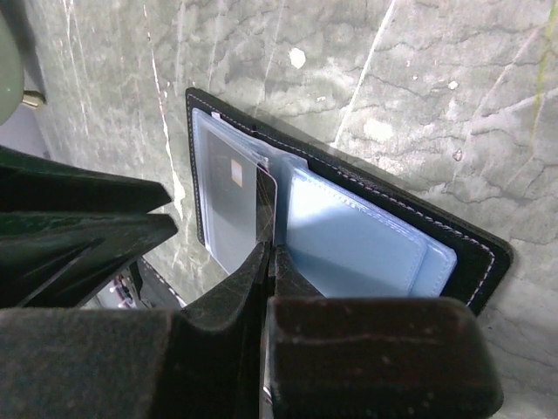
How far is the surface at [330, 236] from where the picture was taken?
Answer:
~12.7cm
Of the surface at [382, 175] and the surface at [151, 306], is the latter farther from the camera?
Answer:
yep
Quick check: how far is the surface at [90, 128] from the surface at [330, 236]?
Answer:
~32.7cm
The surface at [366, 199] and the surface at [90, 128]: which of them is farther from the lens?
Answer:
the surface at [90, 128]
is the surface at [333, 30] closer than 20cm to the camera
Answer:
yep
